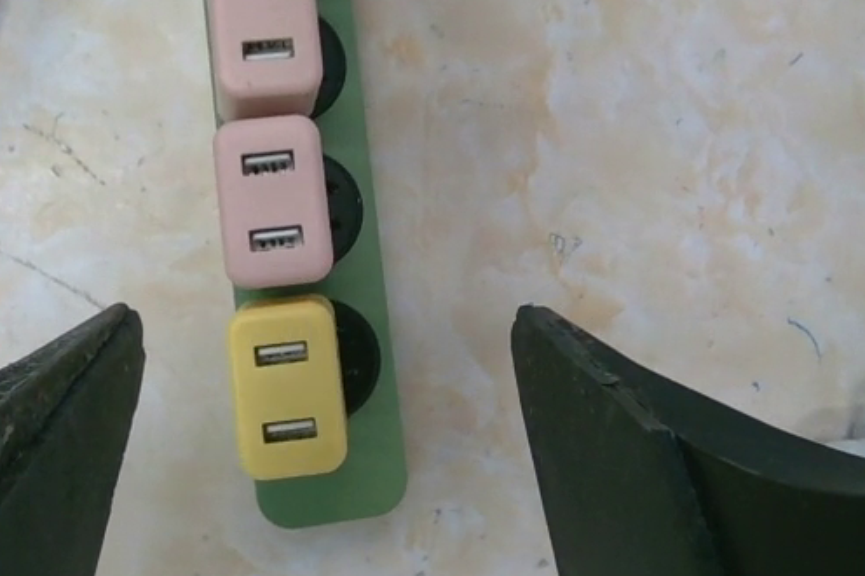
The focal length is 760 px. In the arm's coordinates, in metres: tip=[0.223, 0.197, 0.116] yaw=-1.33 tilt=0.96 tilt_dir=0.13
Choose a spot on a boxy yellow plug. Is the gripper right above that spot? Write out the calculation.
Boxy yellow plug: at (281, 332)
Going straight down, the gripper lands at: (314, 314)
Offset right in the image ≈ -0.007 m
Offset up in the image ≈ -0.004 m
Image right, in the arm's axes = (cos(yaw), sin(yaw)) = (cos(-1.33), sin(-1.33)) = (0.238, -0.971)
Image up, in the arm's axes = (-sin(yaw), cos(yaw)) = (0.971, 0.238)
Move = offset right * image right + offset up * image up = -0.007 * (0.238, -0.971) + (-0.004) * (0.971, 0.238) = (-0.006, 0.006) m
Target = tip + move = (0.223, 0.197) + (-0.006, 0.006) = (0.217, 0.203) m
Distance to move = sqrt((-0.006)^2 + 0.006^2) = 0.008 m
Lined up (within 0.02 m)? 0.008 < 0.02, so yes
